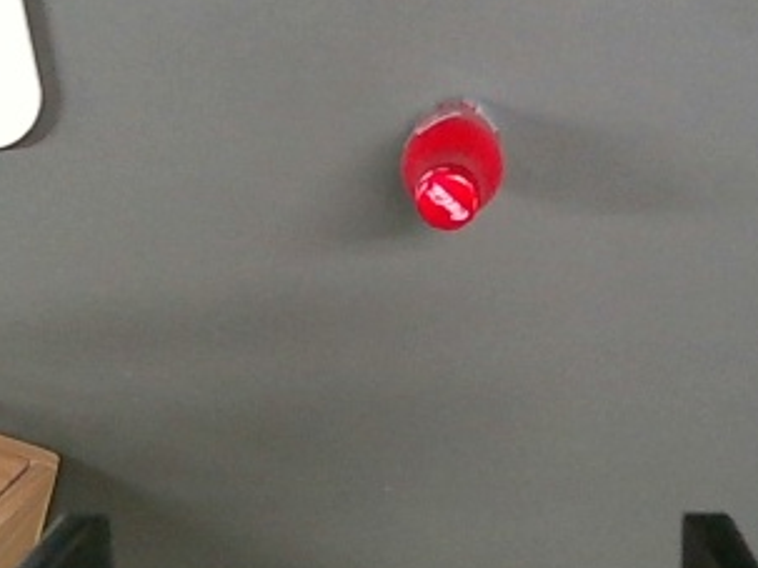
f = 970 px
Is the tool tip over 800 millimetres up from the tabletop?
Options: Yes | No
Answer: No
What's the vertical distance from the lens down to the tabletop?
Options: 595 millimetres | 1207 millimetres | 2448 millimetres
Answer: 595 millimetres
